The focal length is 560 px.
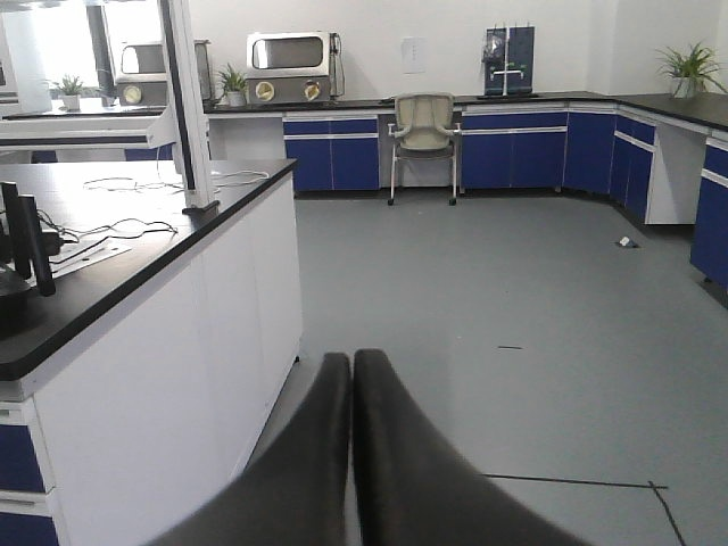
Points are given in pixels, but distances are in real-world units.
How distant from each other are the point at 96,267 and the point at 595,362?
1723 mm

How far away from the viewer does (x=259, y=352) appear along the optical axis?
5.397 feet

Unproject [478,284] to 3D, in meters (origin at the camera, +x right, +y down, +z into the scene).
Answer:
(0.628, 0.163, 2.723)

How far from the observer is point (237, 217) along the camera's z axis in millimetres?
1394

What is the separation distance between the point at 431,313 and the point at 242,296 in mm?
1184

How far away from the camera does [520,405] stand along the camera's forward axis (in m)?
1.792

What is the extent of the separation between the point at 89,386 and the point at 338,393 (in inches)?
33.01

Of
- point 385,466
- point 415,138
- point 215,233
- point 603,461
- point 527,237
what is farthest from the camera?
point 415,138

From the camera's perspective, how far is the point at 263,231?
162.5 centimetres

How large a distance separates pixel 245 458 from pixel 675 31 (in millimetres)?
3701

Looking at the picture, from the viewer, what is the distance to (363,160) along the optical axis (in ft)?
14.124

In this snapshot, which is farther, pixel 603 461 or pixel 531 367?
pixel 531 367

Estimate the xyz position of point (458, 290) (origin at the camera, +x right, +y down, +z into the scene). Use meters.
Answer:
(0.524, 0.188, 2.675)

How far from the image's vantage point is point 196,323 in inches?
46.85

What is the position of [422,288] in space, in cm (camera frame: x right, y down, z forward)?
(35.7, 18.1, 272.9)

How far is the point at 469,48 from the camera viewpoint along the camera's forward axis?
4418 mm

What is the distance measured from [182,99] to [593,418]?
4.846ft

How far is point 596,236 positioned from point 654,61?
1317 millimetres

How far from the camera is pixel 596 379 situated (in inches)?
75.22

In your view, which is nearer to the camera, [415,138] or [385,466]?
[385,466]

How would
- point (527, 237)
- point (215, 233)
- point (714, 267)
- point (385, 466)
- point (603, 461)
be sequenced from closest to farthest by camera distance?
point (385, 466) → point (215, 233) → point (603, 461) → point (714, 267) → point (527, 237)

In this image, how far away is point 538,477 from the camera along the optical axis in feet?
4.881

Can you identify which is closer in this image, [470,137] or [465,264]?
[465,264]
